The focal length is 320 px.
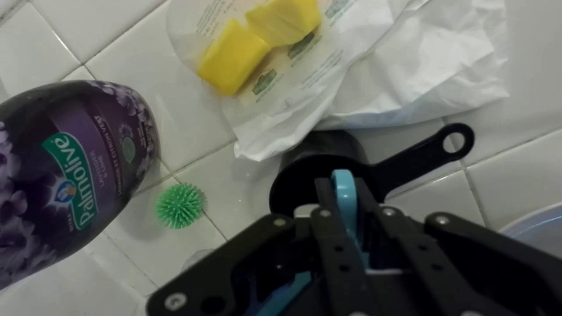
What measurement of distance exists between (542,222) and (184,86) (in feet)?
1.022

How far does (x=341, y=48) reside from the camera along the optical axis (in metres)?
0.212

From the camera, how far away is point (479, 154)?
257 millimetres

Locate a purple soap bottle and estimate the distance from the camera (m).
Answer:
[75, 175], 0.183 m

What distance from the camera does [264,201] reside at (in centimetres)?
29.6

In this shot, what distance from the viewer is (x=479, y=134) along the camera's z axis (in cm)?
24.9

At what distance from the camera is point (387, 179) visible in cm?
20.5

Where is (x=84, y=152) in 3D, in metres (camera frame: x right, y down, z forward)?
(-0.118, -0.005, 0.190)

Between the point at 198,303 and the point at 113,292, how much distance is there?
1.075ft

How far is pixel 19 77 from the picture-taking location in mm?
269

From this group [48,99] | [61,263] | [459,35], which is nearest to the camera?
[48,99]

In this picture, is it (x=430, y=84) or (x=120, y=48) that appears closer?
(x=430, y=84)

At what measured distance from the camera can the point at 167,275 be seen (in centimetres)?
35.2

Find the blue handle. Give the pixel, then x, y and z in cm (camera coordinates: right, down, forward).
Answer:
[346, 195], at (3.0, 1.6, 15.1)

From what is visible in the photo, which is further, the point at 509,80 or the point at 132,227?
the point at 132,227

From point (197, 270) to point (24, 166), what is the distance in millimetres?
118

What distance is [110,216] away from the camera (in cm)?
22.9

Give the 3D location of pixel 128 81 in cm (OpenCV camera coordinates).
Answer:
(-12.5, -6.4, 26.0)

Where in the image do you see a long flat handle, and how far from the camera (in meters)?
(422, 164), 0.200 meters

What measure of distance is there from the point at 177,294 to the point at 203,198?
0.221 meters
